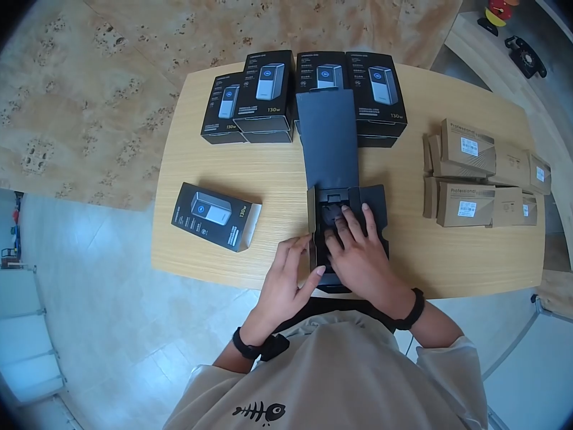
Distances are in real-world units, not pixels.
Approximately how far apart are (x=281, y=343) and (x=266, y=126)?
1.389 feet

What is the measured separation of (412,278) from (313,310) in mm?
239

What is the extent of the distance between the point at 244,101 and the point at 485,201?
1.729 ft

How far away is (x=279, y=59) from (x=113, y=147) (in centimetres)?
94.7

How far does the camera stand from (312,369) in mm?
287

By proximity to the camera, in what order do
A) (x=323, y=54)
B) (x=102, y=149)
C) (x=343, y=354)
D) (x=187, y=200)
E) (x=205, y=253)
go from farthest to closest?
(x=102, y=149)
(x=205, y=253)
(x=187, y=200)
(x=323, y=54)
(x=343, y=354)

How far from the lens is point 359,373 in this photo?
0.856 ft

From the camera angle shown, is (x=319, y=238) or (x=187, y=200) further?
(x=187, y=200)

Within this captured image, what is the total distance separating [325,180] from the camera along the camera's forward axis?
0.396 meters

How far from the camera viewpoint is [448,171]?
352 mm

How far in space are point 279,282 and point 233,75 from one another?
0.491m

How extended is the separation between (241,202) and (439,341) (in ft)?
1.517

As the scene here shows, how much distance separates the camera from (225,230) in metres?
0.427

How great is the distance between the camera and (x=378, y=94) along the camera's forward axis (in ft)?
1.095

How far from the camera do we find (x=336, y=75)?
353 millimetres

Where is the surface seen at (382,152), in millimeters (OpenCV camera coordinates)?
(219, -147, 462)

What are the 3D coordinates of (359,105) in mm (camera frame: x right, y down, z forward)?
(127, -193, 337)

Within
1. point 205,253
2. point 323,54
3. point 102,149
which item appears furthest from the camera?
point 102,149

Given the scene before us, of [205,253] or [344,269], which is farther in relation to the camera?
[205,253]

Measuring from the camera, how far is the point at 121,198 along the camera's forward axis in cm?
110.6

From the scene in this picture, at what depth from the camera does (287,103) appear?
0.371 metres

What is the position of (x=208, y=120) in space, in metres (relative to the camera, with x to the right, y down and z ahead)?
(-0.186, -0.221, 0.462)

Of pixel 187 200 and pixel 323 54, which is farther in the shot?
pixel 187 200
